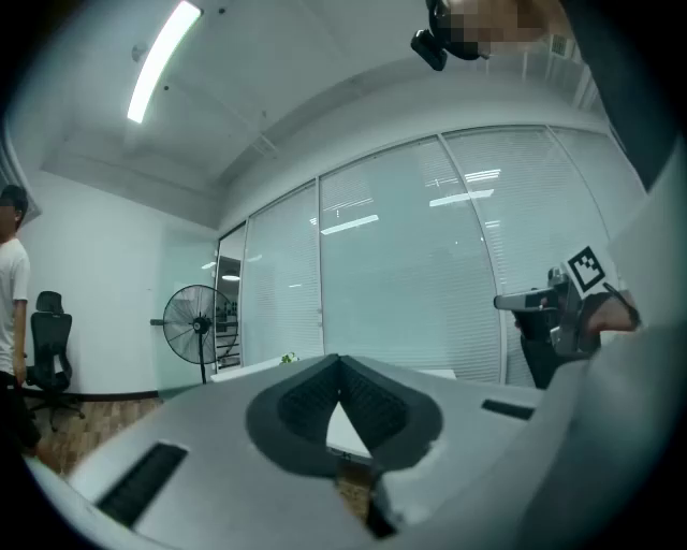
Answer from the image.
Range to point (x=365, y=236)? 42.9 inches
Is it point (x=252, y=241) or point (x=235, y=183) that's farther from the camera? point (x=235, y=183)
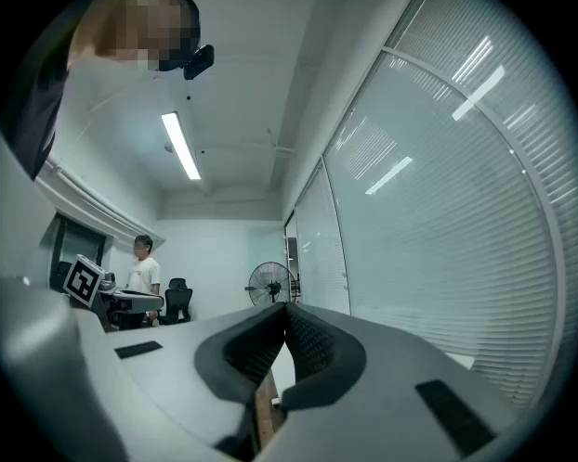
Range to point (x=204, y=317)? 89.9 inches
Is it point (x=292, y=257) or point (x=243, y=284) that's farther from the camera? point (x=292, y=257)
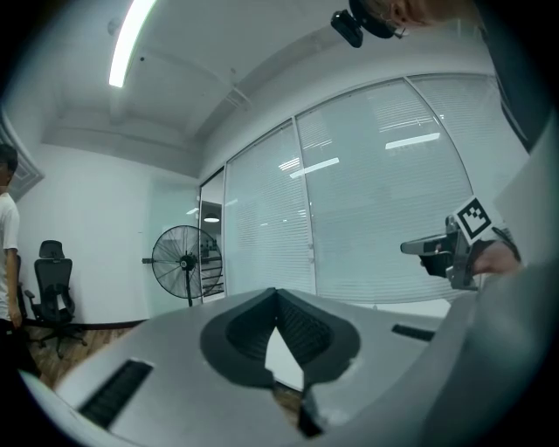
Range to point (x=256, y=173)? 51.4 inches
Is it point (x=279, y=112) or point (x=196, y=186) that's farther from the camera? point (x=196, y=186)
